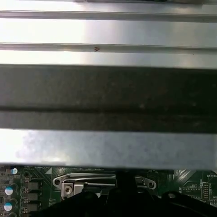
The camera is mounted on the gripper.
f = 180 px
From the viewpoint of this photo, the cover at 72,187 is 175 millimeters away.
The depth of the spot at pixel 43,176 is 181 millimeters.
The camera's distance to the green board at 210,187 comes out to 174 millimeters.
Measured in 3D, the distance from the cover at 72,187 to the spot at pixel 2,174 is 73 millimeters.
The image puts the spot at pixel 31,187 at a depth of 174 millimeters.
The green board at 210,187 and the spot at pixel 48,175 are 162 millimeters apart.
